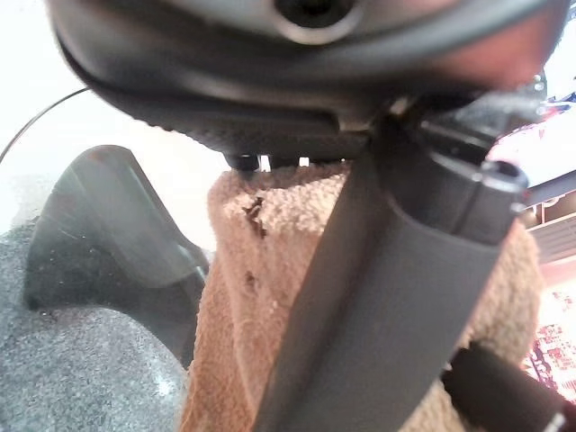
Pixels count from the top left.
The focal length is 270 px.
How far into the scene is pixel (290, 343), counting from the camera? Approx. 76 mm
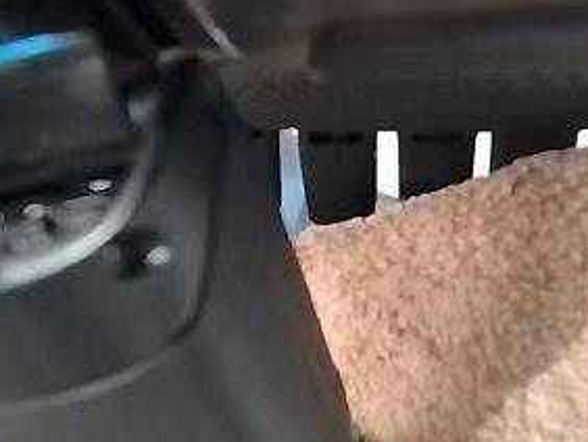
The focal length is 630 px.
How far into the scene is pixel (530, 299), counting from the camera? Approx. 85 mm
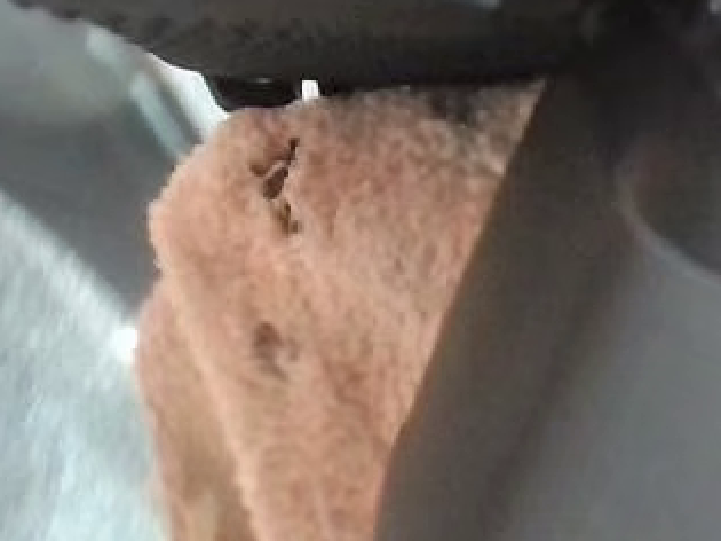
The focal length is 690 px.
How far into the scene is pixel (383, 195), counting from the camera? Approx. 80 mm
